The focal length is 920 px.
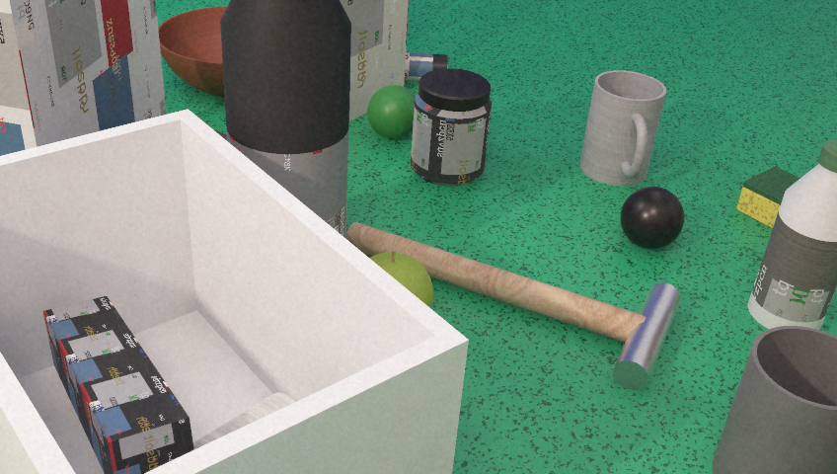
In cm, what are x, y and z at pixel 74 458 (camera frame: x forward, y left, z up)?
(59.6, 22.2, -14.3)

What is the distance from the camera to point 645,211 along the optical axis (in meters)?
0.814

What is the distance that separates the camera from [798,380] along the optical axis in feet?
2.026

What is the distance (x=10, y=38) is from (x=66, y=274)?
16.5 cm

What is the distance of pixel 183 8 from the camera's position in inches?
49.91

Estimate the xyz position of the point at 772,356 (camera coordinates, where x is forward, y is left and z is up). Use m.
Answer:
(0.607, -0.232, -0.079)

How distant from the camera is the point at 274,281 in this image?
594mm

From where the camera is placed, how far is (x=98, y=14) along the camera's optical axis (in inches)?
28.54

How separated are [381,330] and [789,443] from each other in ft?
0.852

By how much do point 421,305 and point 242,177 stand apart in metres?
0.170

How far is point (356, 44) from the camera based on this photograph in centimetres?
97.5

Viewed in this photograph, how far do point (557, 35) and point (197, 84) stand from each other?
0.520m

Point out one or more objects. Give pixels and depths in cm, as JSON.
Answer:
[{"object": "jar", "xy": [450, 126], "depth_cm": 87.4}, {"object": "mug", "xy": [622, 127], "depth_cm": 90.5}]

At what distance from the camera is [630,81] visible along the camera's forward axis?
94.8 cm

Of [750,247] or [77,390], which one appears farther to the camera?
[750,247]

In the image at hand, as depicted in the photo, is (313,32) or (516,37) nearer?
(313,32)

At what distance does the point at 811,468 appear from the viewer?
1.845 feet

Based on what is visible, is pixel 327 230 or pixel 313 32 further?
pixel 313 32
